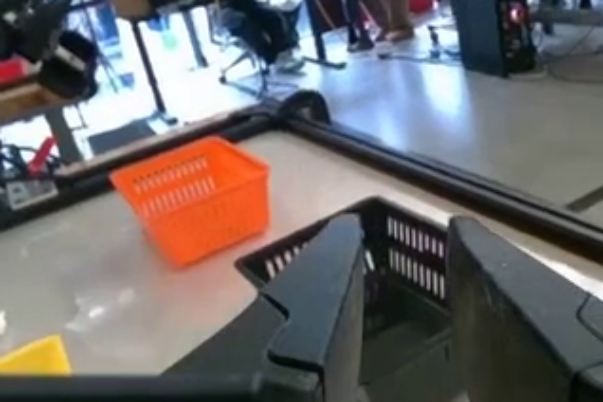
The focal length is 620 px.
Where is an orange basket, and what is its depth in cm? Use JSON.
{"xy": [182, 207], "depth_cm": 50.3}
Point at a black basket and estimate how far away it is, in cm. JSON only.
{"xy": [410, 378], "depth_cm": 28.6}
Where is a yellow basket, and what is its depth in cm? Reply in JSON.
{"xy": [40, 359], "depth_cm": 33.8}
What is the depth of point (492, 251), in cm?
9.1
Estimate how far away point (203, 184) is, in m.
0.637
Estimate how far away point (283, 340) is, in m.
0.064
